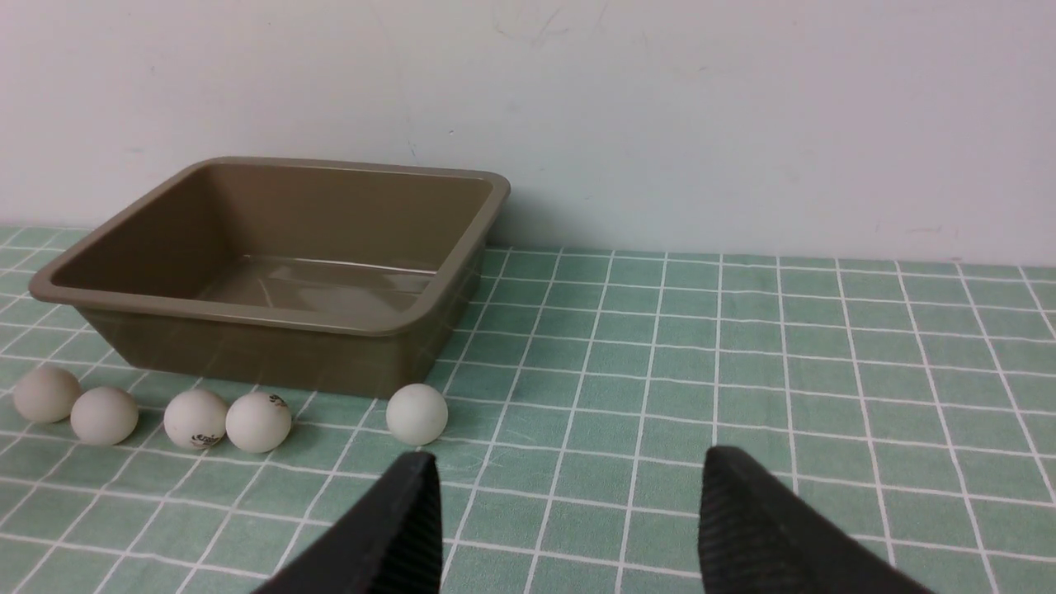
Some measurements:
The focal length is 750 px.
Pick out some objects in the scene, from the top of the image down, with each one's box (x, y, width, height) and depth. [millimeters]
brown bin: [30, 158, 480, 240]; 689 mm
white ball: [13, 364, 69, 58]; 537 mm
white ball: [386, 384, 62, 62]; 484 mm
white ball: [70, 386, 69, 60]; 505 mm
white ball: [163, 389, 65, 61]; 493 mm
white ball: [226, 392, 66, 61]; 487 mm

